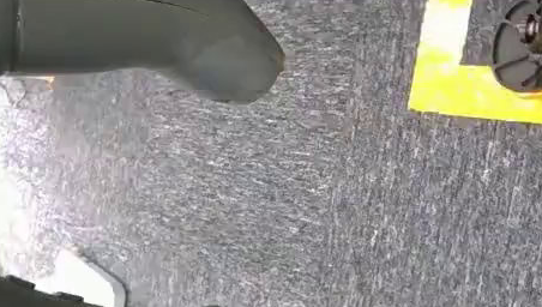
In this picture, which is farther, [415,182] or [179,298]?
[179,298]

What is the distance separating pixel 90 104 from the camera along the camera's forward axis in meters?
1.308

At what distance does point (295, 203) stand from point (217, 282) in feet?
0.755

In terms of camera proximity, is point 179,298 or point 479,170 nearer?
point 479,170

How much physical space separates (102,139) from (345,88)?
70.2 centimetres

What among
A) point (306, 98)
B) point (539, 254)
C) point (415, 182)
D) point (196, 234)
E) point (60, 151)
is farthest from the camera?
point (60, 151)

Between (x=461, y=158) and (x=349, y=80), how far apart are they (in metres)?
0.210

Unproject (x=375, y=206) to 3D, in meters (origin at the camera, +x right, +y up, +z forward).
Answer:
(0.146, -0.075, 0.712)

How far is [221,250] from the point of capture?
922 mm

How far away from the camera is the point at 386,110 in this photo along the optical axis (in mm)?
718

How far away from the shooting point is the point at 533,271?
560 millimetres

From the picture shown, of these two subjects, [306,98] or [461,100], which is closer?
[461,100]

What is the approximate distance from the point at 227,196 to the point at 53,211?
2.276 ft

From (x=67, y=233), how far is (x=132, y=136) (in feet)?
1.202

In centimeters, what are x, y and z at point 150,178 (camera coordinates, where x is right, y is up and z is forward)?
(-25.1, -5.3, 109.5)

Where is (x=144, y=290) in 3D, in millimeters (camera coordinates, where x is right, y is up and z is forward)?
(-264, -288, 1070)

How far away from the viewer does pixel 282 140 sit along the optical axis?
84.9 cm

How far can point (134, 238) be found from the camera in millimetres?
1115

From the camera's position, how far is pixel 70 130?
4.500 ft

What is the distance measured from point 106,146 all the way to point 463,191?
0.871 m

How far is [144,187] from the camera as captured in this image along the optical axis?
1.110 meters

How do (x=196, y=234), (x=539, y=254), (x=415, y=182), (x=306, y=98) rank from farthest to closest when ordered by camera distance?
(x=196, y=234), (x=306, y=98), (x=415, y=182), (x=539, y=254)

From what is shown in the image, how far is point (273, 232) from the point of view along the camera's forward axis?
83.8cm
